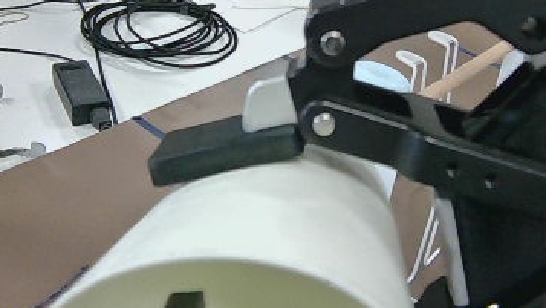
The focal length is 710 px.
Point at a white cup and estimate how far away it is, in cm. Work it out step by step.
Position in the image: (286, 244)
Endpoints: (74, 288), (406, 288)
Size in the image = 406 - 74 = 332 px
Physical size ≈ 6.1 cm
Depth = focal length × physical size / size in the image = 710 × 6.1 / 332 = 13.0 cm
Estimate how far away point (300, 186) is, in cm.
15.3
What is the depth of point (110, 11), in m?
1.106
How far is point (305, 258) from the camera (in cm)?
12.2
